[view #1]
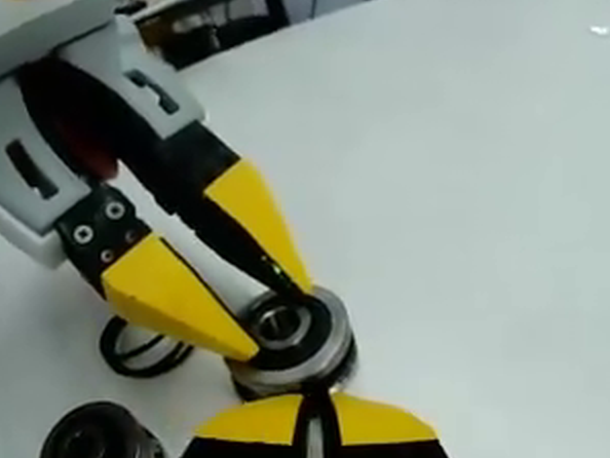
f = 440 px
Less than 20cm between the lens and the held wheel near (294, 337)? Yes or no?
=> yes
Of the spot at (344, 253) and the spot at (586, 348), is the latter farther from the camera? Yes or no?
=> no
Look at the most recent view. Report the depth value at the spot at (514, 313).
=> 13.6cm
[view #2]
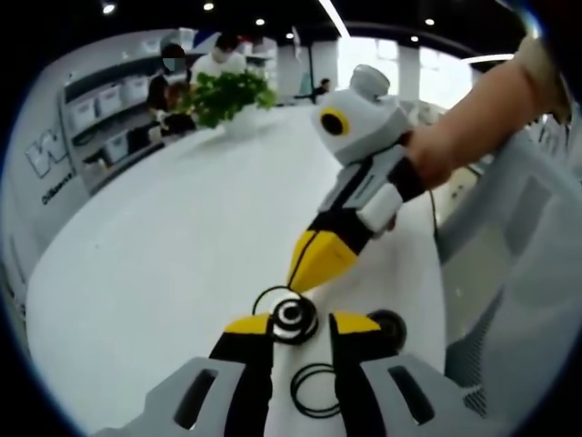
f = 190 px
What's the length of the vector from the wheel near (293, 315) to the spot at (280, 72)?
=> 486.0cm
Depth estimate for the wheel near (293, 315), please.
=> 14.3cm
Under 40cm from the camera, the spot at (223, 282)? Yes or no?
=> yes
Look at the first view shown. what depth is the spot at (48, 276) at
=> 22.7cm
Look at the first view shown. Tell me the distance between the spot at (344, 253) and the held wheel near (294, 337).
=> 6.4cm
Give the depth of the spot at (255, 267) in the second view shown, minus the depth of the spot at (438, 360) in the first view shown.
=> 7.7cm
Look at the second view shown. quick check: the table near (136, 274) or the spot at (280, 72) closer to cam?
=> the table near (136, 274)
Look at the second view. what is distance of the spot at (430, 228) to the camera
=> 23.3cm
